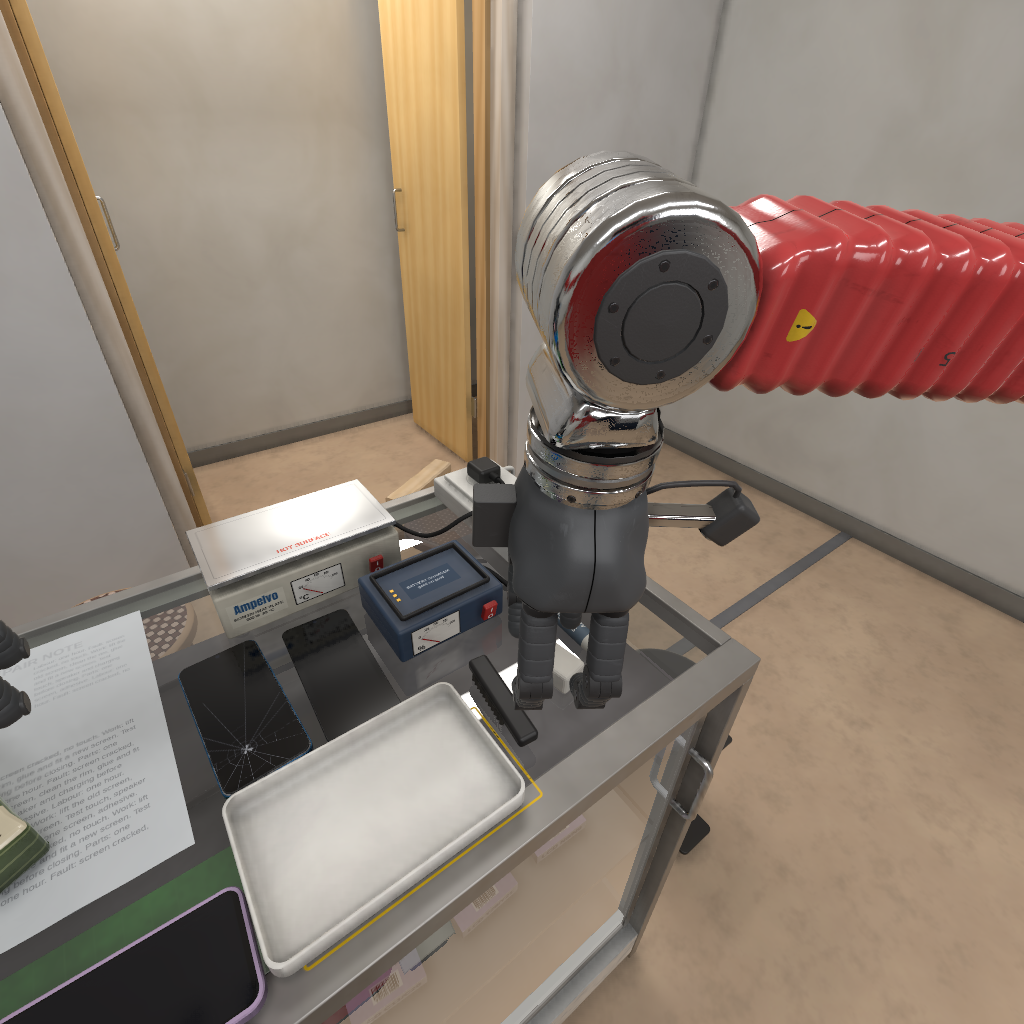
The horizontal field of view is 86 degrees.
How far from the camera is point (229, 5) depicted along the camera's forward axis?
186.1 cm

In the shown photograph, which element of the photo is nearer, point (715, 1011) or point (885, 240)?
point (885, 240)

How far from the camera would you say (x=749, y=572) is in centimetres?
199.0

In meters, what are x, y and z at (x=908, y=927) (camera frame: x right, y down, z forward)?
(0.801, 0.839, 1.094)

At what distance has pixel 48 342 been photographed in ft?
4.243

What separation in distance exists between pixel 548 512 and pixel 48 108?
1830 mm

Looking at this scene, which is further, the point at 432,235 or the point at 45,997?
the point at 432,235

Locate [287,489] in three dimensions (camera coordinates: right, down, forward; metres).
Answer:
(-0.984, -0.099, 2.372)

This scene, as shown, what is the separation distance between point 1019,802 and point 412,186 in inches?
108.09

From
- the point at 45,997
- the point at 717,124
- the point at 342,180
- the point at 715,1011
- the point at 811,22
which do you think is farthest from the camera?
the point at 342,180

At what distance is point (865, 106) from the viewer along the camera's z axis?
5.646 ft

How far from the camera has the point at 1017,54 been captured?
4.692 feet

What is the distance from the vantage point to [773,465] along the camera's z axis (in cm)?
237.7

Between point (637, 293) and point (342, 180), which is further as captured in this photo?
point (342, 180)

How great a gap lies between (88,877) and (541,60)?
212.6cm

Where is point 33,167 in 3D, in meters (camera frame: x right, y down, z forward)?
(-1.055, -0.759, 1.193)

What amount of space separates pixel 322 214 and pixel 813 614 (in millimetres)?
2500

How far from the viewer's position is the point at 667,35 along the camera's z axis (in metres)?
1.881

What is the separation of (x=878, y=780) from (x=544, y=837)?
1340mm

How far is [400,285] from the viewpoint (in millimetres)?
2683

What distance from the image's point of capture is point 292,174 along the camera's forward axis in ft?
7.214

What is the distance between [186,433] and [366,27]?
1.805m

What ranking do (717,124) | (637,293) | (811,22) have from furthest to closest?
(717,124) > (811,22) > (637,293)
